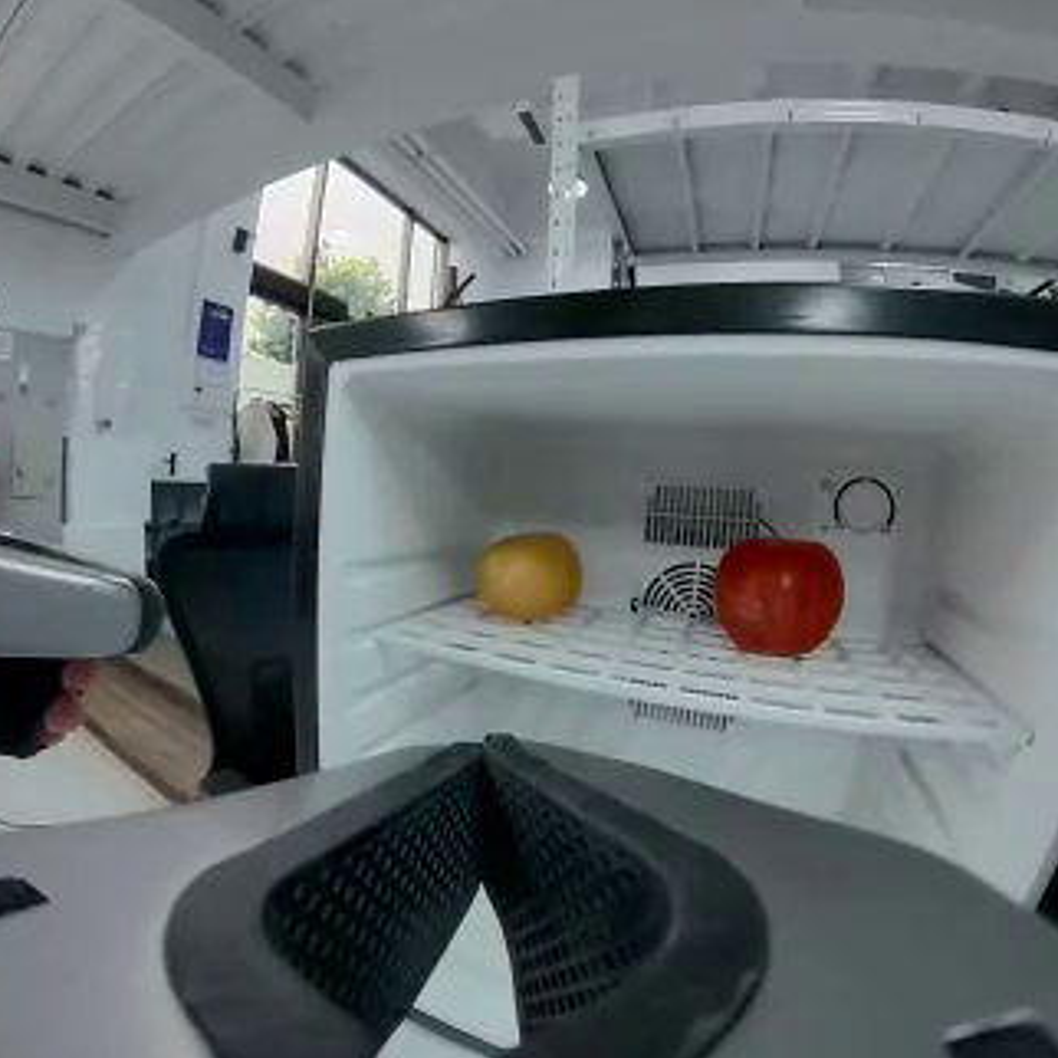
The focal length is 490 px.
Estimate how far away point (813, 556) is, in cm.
25.0
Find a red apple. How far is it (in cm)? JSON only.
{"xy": [777, 596], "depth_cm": 24.9}
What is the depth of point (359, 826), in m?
0.071
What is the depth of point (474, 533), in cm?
39.7
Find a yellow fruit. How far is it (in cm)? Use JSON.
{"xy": [530, 576], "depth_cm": 31.2}
